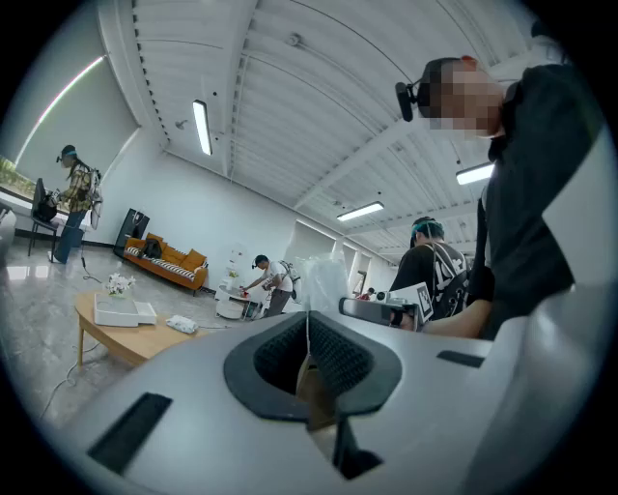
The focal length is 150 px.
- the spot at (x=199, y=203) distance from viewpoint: 3.0 m.
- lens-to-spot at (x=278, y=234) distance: 3.9 m.
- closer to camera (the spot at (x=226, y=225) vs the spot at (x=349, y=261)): The spot at (x=226, y=225).
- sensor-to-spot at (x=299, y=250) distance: 4.2 m.
